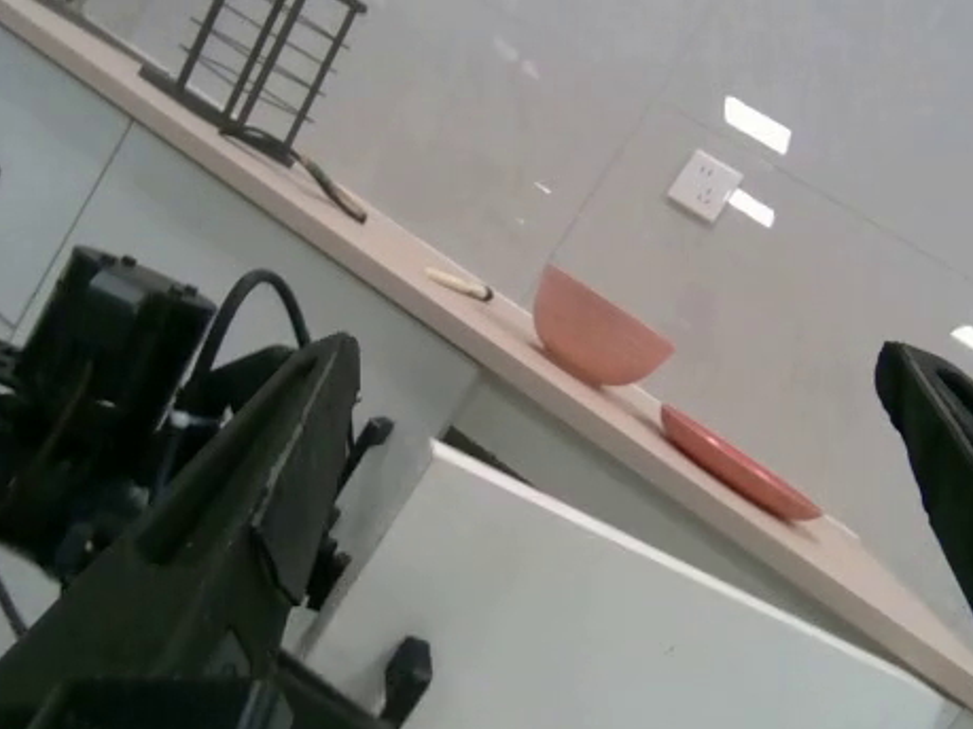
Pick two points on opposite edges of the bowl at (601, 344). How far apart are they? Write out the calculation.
Physical size ≈ 12.2 cm
Opposite edges: (534, 301), (646, 374)
Size in pixels = √((646 − 534)² + (374 − 301)²) = 134 px
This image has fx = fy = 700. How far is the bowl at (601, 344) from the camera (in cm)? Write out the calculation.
Distance from the camera = focal length × physical size / size in pixels = 700 × 12.2 / 134 = 63.7 cm
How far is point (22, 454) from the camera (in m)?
0.266
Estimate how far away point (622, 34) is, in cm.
108.9
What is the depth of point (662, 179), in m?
1.067
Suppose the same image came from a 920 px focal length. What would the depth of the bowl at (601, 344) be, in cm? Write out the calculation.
Distance from the camera = focal length × physical size / size in pixels = 920 × 12.2 / 134 = 83.8 cm
